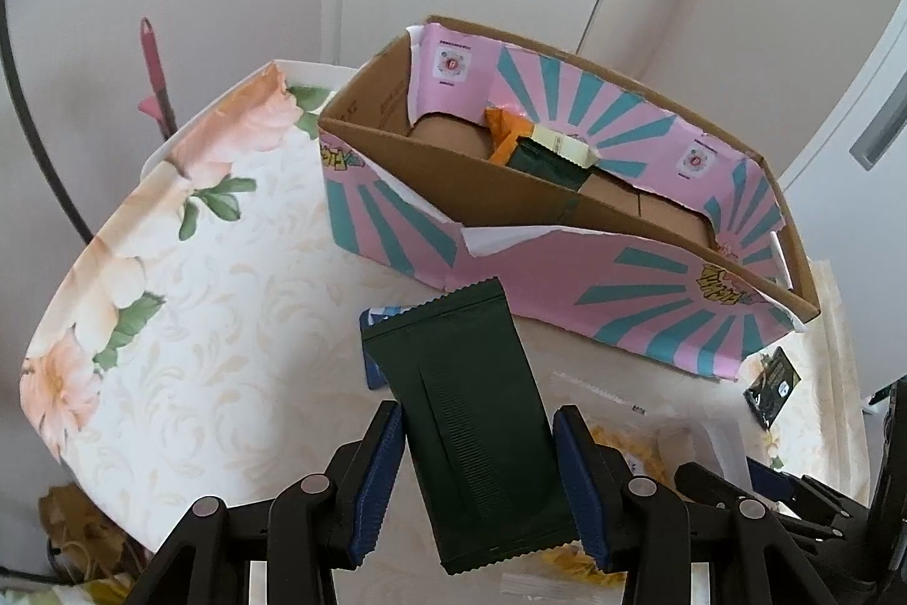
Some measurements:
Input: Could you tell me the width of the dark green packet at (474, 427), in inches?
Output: 1.7 in wide.
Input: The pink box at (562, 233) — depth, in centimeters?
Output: The depth is 16.8 cm.
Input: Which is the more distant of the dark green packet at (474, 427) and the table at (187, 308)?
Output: The table is farther.
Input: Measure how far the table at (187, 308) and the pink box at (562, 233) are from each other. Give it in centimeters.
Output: I'd say 22.8 cm.
